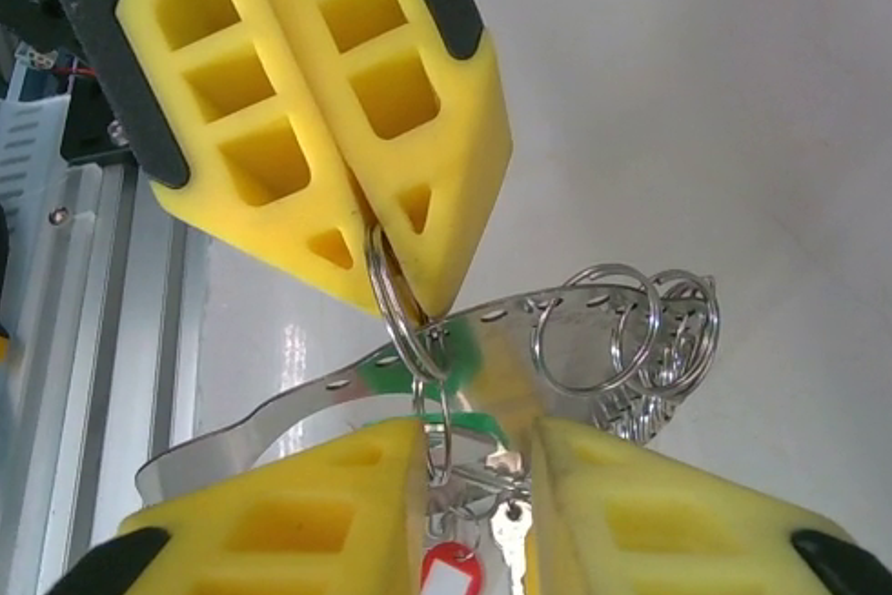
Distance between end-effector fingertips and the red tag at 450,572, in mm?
178
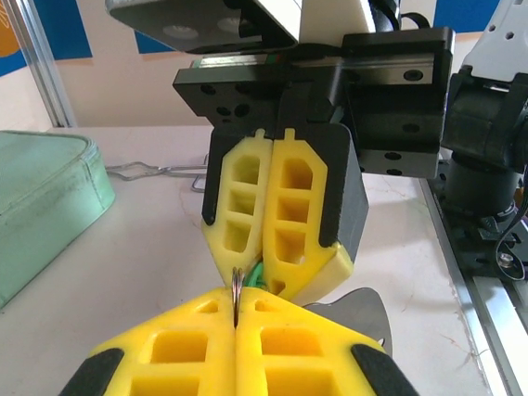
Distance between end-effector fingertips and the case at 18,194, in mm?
364
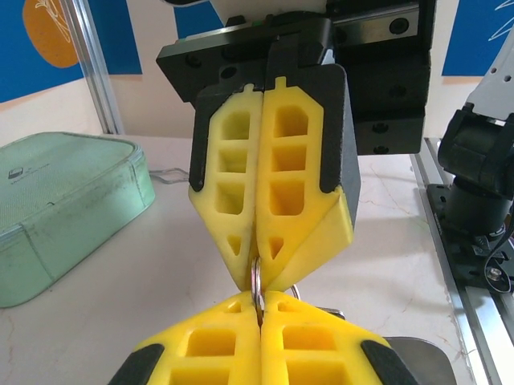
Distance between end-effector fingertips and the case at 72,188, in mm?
354
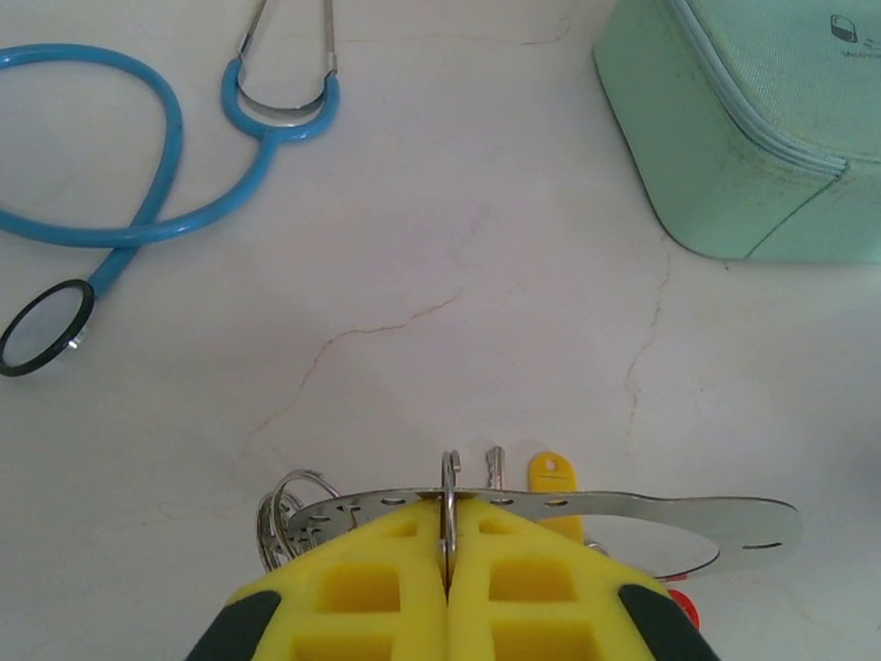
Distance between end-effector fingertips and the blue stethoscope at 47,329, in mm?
216
